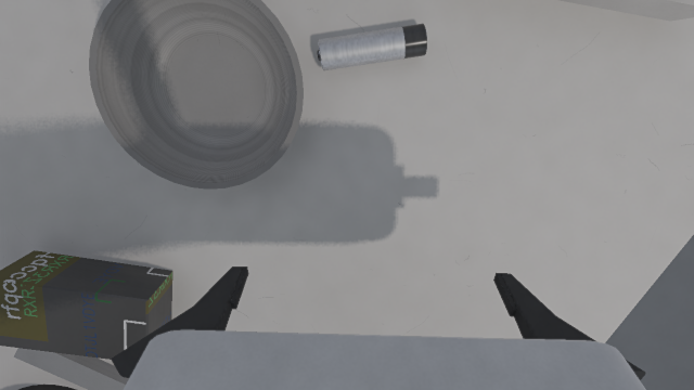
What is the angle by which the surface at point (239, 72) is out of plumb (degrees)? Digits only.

90

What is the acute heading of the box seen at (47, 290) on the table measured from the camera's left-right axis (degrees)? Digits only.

10

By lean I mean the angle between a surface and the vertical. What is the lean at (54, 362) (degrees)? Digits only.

90

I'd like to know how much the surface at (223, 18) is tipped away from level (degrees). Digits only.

43

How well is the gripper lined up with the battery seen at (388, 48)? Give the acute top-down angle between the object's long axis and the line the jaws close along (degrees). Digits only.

9

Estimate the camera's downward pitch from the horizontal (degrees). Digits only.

71

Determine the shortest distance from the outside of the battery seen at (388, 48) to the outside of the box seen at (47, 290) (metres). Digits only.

0.148

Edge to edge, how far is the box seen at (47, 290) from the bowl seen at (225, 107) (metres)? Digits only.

0.068

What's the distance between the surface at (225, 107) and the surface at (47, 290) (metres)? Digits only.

0.133

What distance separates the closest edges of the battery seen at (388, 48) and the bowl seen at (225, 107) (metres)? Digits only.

0.013

